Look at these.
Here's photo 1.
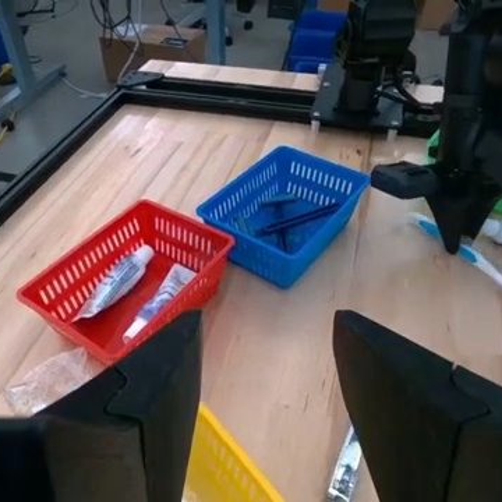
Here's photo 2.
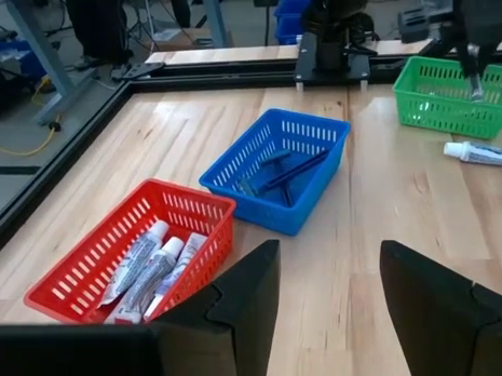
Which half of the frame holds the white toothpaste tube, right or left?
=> right
